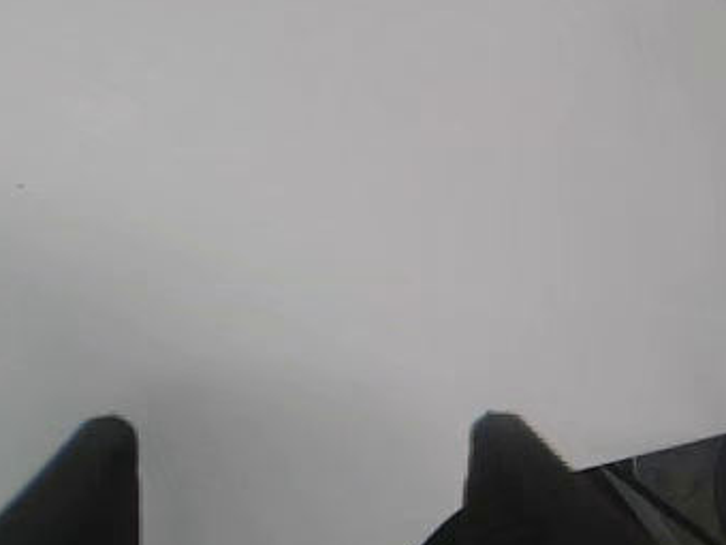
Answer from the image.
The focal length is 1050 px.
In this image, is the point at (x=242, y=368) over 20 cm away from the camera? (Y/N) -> Y
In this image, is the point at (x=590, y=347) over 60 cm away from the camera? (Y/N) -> N
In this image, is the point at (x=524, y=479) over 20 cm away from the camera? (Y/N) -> N
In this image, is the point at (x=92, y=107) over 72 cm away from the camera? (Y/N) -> N
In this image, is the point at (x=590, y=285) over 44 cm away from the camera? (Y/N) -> N
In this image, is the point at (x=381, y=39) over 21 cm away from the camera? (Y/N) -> Y
